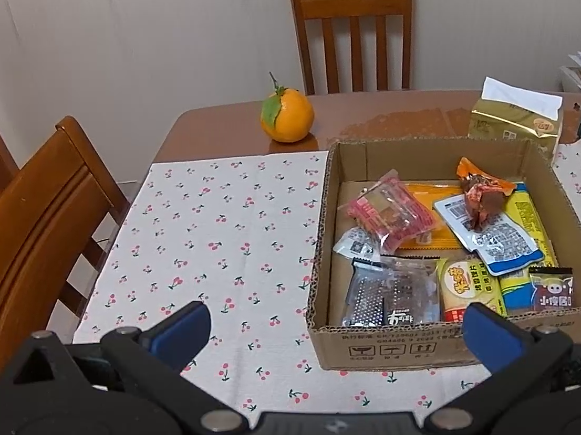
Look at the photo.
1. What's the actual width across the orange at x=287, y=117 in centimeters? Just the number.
7.8
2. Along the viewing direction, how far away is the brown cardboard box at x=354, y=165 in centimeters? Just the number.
47.2
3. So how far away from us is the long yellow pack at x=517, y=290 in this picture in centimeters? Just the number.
33.5
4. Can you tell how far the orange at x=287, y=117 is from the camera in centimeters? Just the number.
54.4
